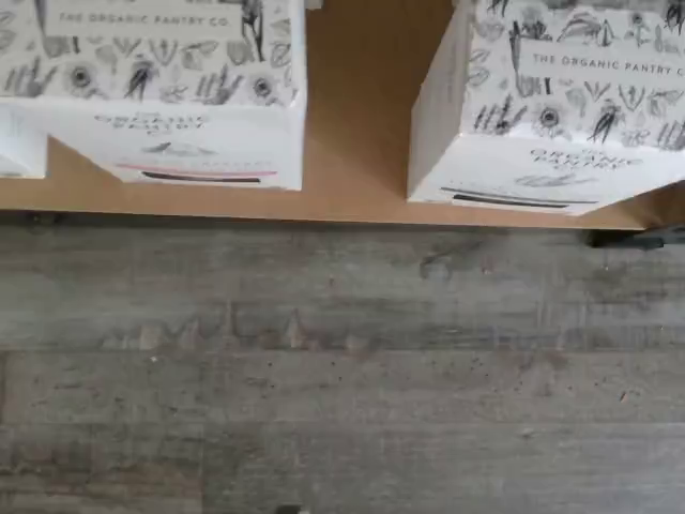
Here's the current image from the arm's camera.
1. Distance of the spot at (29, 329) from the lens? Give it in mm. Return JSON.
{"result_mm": 490}
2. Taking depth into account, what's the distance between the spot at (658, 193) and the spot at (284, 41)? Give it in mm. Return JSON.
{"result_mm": 308}
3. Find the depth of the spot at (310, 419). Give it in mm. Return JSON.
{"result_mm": 495}
